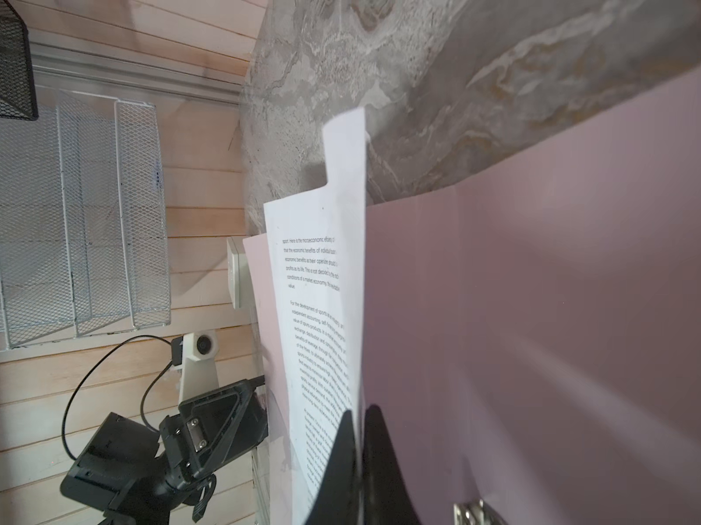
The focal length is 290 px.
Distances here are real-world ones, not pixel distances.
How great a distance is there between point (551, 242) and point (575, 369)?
3.1cm

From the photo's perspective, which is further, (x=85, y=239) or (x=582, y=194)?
(x=85, y=239)

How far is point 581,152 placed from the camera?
0.072 m

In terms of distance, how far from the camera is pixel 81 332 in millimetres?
486

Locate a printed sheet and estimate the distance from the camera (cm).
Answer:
(317,318), 15.9 cm

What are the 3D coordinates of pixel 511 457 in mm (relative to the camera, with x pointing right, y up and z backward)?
(52, -58, -94)

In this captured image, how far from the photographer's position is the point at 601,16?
0.067m

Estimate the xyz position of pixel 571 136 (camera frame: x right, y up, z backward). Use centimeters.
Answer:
(5.7, 3.0, -7.4)

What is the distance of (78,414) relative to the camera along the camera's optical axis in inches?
21.36

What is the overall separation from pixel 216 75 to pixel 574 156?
2.104 feet

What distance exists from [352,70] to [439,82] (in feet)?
0.254

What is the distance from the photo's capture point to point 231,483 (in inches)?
26.54

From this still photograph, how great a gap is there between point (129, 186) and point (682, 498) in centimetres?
59.5

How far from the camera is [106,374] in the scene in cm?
55.7

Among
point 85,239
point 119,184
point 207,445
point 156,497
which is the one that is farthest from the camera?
point 85,239

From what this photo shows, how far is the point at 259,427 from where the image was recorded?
13.02 inches

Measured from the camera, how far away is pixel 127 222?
1.527 feet

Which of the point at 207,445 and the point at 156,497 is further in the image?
the point at 156,497
